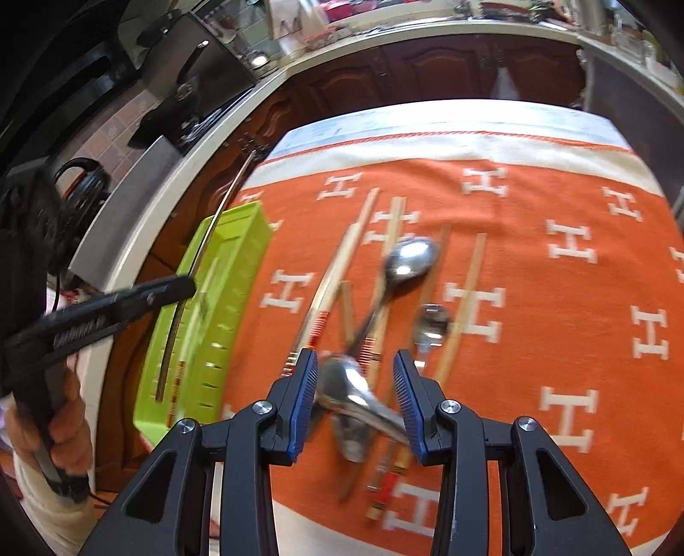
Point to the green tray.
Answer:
[240, 240]

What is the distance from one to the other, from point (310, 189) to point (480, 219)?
223 millimetres

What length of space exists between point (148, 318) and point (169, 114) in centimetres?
60.3

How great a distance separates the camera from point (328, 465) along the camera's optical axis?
16.7cm

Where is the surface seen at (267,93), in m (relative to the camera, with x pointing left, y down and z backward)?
(0.272, -0.631, -0.610)

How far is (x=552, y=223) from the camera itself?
185 mm

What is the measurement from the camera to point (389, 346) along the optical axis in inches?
7.70

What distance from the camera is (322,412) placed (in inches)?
7.27

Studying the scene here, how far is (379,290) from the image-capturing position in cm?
21.7

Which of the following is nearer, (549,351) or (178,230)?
(549,351)

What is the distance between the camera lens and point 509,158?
0.23m

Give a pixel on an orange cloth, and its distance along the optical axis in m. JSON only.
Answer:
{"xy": [556, 300], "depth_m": 0.159}

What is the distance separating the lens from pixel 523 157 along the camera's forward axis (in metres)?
0.23

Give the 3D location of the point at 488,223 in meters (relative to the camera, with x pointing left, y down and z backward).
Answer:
(-0.122, -0.064, -0.210)

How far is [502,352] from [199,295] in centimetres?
35.4

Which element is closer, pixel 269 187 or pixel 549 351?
pixel 549 351

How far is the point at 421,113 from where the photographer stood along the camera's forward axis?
1.146ft

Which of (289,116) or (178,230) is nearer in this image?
(178,230)

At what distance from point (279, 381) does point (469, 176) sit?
0.872ft

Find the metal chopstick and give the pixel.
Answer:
[214,223]
